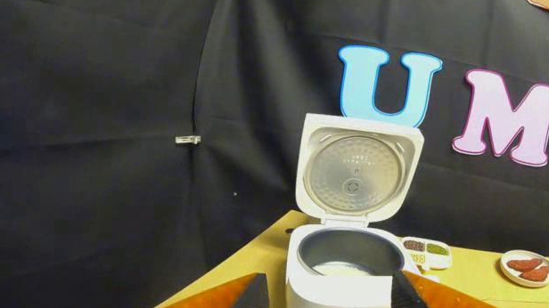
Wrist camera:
Point (169,177) is it farther from camera than the rice cooker seen at (343,297)?
Options: No | Yes
Yes
Which is further off, point (241,69) or point (320,24)?
Options: point (241,69) | point (320,24)
point (241,69)
How far into the scene is point (407,125), counting from the camera?
Options: 811 millimetres | 424 millimetres
811 millimetres
What's the distance to point (496,20) from the camera position?
Options: 144 millimetres | 71 millimetres | 294 millimetres | 599 millimetres
599 millimetres
Range to point (94,142)?
Options: 497 millimetres | 1010 millimetres | 708 millimetres
708 millimetres
Can you tell how far point (516,93) is from the camera?
Options: 1095 millimetres | 613 millimetres
613 millimetres
